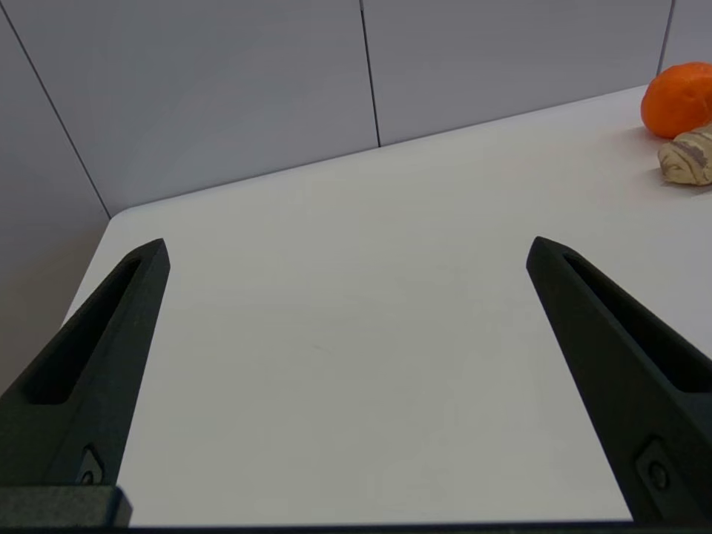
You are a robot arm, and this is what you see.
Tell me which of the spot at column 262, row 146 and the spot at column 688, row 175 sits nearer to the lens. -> The nearer one is the spot at column 688, row 175.
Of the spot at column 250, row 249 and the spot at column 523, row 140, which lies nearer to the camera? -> The spot at column 250, row 249.
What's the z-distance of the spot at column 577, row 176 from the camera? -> Close to 53.6 cm.
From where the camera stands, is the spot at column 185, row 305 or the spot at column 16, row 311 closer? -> The spot at column 185, row 305 is the nearer one.
